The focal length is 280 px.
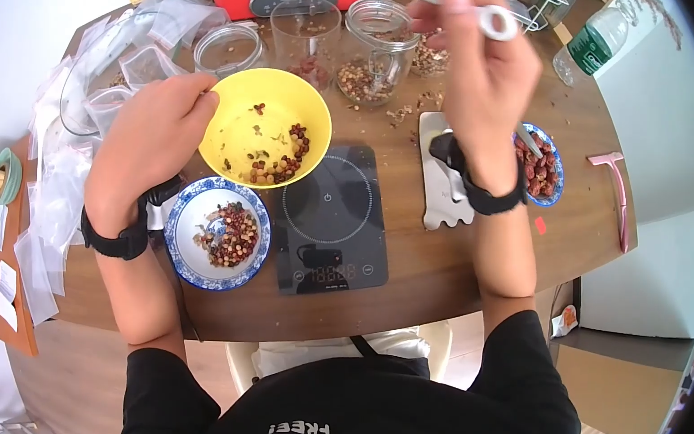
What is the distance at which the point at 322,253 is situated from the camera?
0.35 metres

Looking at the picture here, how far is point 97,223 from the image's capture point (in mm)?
134

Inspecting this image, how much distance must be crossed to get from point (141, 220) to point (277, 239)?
190 mm

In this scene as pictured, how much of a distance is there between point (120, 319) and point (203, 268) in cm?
13.3

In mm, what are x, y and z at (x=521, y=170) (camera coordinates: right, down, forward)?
(155, -38, 205)

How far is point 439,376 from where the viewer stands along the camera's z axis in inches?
22.26

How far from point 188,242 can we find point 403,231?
11.65 inches

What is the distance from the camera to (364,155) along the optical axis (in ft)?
1.25

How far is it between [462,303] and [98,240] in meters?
0.46

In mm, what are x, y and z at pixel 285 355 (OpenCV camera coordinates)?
(-103, 250, 444)

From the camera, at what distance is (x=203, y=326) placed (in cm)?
34.4

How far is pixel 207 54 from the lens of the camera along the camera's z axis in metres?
0.40

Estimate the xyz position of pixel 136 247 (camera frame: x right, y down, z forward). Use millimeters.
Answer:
(-164, 26, 171)

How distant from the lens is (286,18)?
1.375ft

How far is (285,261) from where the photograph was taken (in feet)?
1.13

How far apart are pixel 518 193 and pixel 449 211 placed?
0.656 ft

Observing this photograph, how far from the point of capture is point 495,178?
19.2 centimetres
